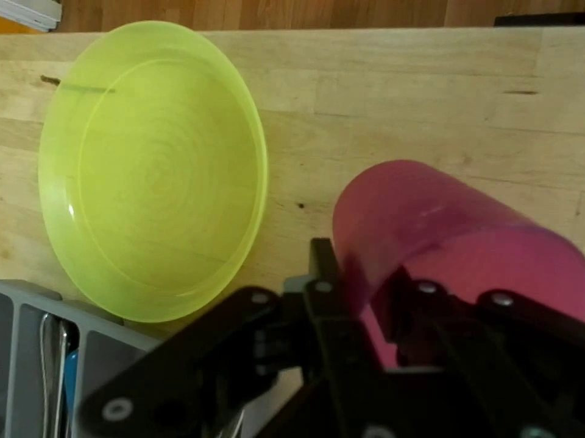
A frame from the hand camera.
Give the depth of the spot at column 457, row 215 relative to the camera. (Unit: inches) Number only.
5.7
Camera distance of the spot at column 99, row 115? (Unit: inches) Number only.
12.3
What distance is the spot at column 38, row 103 from the camera at? (Unit: inches) Number only.
13.5
Checking: how far is the spot at column 159, row 176 from my camera right now? (Unit: inches) Number only.
11.5
If you measured straight from the spot at column 86, row 111 to the spot at column 457, row 215 with a ruler, what would you get? (Unit: inches) Number only.
10.7
Given the spot at column 312, row 63 and the spot at column 102, row 137, return the one farther from the camera.
spot at column 102, row 137
